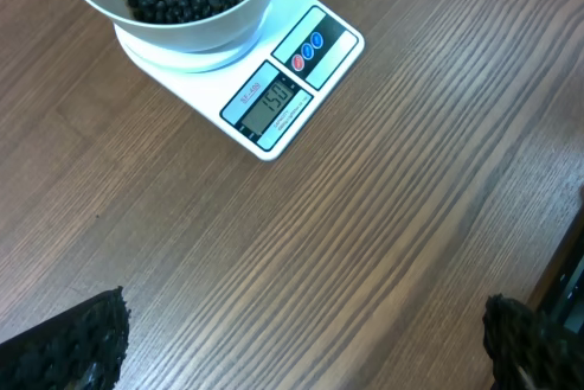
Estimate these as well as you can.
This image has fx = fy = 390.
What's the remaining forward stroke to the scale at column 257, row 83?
26.9 cm

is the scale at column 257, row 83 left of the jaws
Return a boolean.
true

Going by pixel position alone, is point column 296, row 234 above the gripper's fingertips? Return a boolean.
true

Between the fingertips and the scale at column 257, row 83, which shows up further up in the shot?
the scale at column 257, row 83

